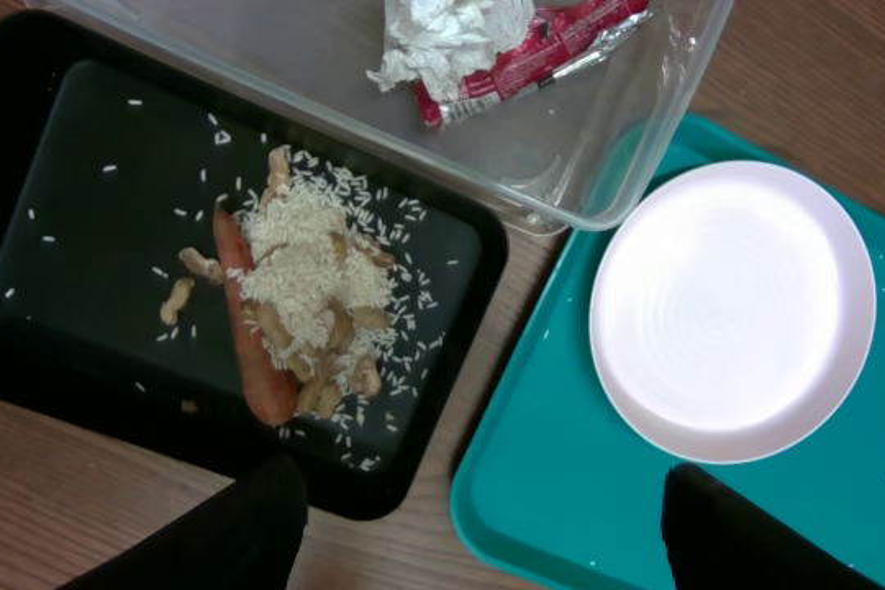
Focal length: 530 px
For the fingers to line up with the large white plate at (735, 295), the hand should shift 6 inches to the right.
In the wrist camera image, the vertical offset of the red wrapper from the gripper's pointing line is 3 inches up.
Seen from the wrist camera, the carrot is offset from the fingertips by 5 inches to the left.
Compared with the fingertips, the black tray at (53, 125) sits off to the side by 9 inches to the left.
In the photo, the red wrapper is found to the right of the gripper.
